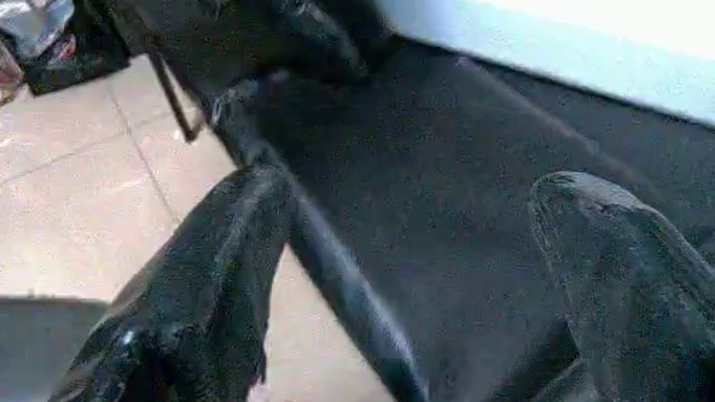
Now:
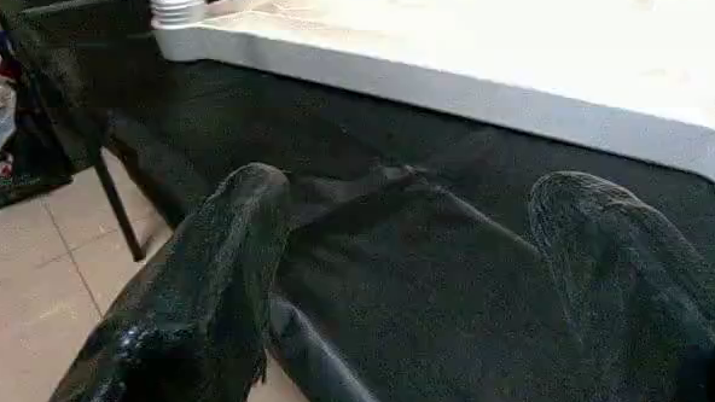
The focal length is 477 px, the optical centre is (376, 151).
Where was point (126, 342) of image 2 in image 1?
on the gripper
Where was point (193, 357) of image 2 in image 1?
on the gripper
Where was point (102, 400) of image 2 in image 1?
on the gripper
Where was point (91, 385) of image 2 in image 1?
on the gripper
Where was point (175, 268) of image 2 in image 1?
on the gripper
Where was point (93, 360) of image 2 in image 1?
on the gripper
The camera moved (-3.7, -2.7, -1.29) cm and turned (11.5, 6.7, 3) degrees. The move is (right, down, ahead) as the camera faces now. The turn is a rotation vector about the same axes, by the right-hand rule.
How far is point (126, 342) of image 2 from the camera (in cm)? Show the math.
Same point in image 1: it moves with the camera, so can't triangulate
Estimated depth ≈ 5.7 cm
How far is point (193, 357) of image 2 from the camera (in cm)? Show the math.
Same point in image 1: it moves with the camera, so can't triangulate
Estimated depth ≈ 6.0 cm
